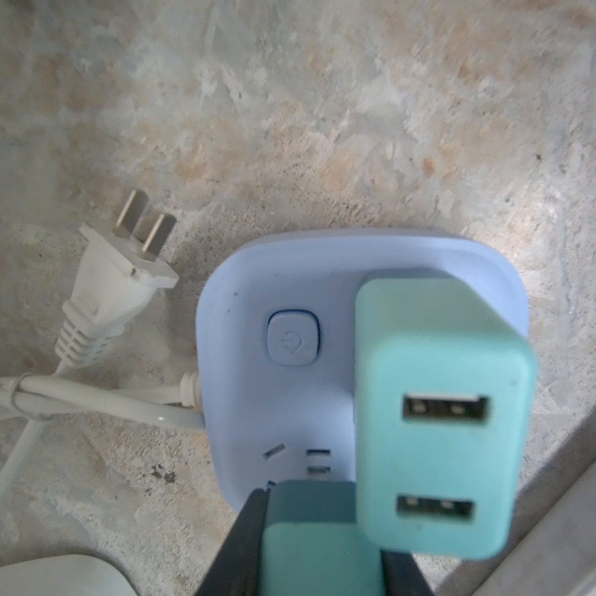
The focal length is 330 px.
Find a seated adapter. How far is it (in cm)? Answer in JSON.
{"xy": [443, 412], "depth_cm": 5.1}
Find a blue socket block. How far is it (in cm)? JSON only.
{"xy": [241, 287], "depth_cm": 9.4}
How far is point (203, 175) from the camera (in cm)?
11.3
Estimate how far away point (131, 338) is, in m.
0.13
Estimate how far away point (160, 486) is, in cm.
15.2
